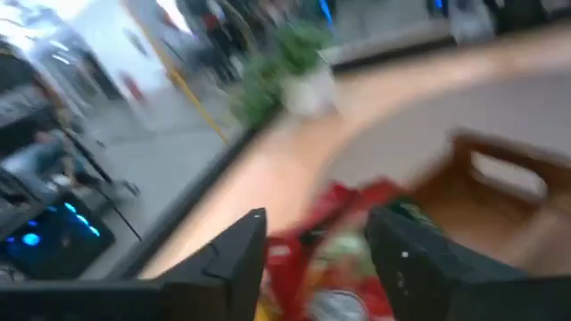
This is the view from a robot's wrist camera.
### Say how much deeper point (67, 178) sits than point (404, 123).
6.4ft

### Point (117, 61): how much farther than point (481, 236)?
12.2ft

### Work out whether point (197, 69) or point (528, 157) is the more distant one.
point (197, 69)

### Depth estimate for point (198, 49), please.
11.7ft

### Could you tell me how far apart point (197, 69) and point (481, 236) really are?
12.8ft

